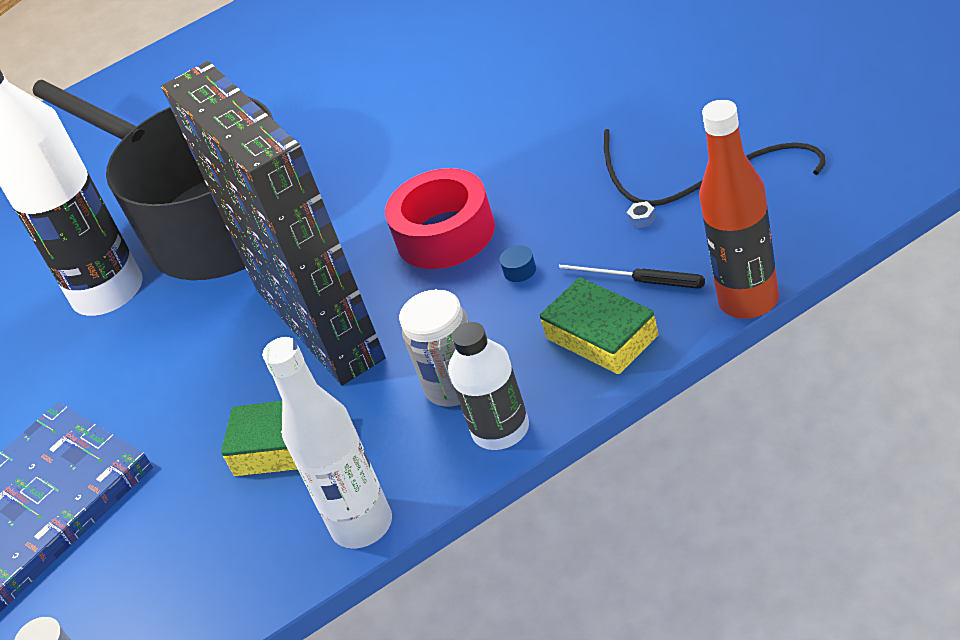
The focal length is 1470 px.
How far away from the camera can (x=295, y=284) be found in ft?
4.623

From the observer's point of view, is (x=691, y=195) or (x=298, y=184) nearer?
(x=298, y=184)

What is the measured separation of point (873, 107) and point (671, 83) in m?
0.242

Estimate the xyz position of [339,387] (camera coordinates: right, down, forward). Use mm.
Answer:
(-143, 69, 1499)

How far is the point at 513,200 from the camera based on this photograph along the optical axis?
1647 mm

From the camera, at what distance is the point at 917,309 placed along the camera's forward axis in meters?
2.653

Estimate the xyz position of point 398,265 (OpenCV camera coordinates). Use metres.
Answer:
(-0.089, -0.060, 1.614)

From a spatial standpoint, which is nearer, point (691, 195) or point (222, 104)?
point (222, 104)

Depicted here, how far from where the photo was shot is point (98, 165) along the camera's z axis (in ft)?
6.229

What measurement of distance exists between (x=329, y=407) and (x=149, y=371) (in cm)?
40.9

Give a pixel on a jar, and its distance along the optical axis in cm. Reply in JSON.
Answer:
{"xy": [433, 341], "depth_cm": 137.9}

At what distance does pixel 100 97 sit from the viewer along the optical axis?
2019 millimetres

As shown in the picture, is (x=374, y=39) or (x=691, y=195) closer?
(x=691, y=195)

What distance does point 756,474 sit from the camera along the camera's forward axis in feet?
8.119

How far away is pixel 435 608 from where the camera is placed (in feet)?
7.986

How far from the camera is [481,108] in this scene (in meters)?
1.788

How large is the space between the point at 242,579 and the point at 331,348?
25.0cm

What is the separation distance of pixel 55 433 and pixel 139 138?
15.53 inches
